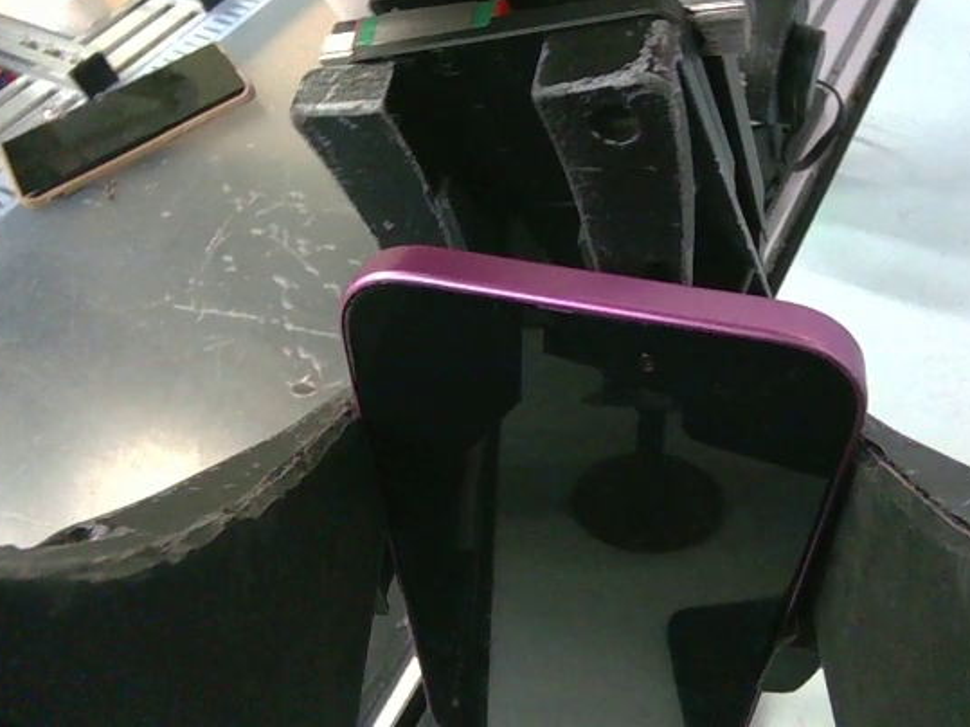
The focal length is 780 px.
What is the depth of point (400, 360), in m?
0.104
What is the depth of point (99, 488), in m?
0.381
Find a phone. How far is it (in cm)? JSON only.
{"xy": [610, 416], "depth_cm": 10.2}
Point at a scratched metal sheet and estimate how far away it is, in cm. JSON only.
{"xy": [112, 344], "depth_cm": 43.4}
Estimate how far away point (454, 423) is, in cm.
10.8
